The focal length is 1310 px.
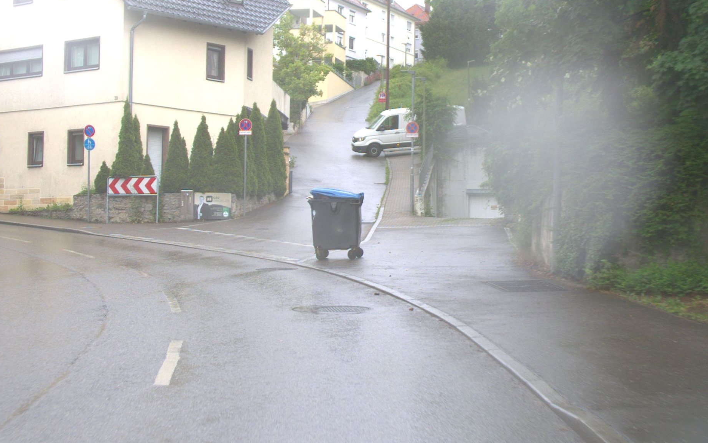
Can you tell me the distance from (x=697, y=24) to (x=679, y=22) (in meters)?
1.23

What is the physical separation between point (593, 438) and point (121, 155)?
37.9m

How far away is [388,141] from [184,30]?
2236 centimetres

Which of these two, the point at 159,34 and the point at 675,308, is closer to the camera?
the point at 675,308

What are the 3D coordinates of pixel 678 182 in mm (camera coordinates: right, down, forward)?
(4603, -551, 18647)

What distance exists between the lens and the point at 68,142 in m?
46.5

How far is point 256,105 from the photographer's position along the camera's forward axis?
43.7 meters

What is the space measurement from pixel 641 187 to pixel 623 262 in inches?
44.1

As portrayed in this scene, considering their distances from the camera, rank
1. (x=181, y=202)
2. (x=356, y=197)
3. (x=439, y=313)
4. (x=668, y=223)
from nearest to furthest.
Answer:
(x=439, y=313) < (x=668, y=223) < (x=356, y=197) < (x=181, y=202)

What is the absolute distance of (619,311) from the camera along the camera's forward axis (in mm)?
16091

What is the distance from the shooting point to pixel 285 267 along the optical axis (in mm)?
24452

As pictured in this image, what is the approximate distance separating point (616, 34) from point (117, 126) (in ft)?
96.0

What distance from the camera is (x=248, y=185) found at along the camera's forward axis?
42133 millimetres

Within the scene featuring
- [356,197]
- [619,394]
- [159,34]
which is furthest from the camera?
[159,34]

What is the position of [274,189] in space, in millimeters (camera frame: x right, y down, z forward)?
(-2694, -1068, 44274)

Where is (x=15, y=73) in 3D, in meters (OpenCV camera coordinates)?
(-12.65, -5.48, 49.05)

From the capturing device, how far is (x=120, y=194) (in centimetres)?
4277

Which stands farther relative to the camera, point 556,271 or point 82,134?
point 82,134

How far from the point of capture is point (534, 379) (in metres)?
10.9

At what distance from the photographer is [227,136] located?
1882 inches

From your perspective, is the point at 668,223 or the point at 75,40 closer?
the point at 668,223

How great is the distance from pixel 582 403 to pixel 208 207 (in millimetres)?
33272

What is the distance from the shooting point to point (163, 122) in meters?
45.3
